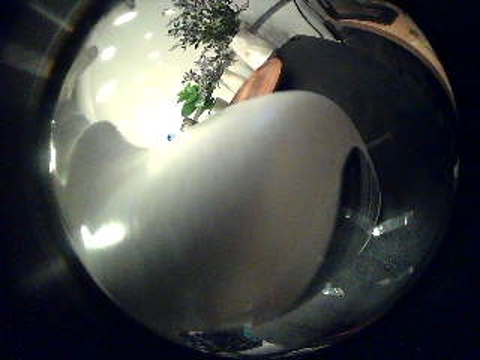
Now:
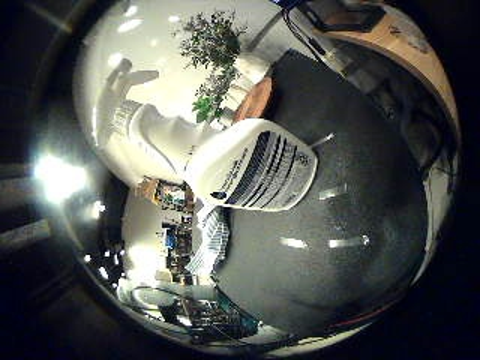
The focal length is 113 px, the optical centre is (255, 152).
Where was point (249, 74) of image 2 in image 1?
[249, 56]
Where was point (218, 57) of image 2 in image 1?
[211, 33]
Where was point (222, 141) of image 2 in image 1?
moved
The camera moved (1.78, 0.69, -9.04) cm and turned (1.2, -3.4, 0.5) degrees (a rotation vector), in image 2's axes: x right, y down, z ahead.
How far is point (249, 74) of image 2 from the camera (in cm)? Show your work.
Match in image 1: (249, 56)
Lens distortion: too large to triangulate
Depth by eye ~ 38.8 cm
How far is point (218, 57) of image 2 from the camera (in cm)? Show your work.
Match in image 1: (211, 33)
Lens distortion: too large to triangulate
Depth by eye ~ 30.5 cm
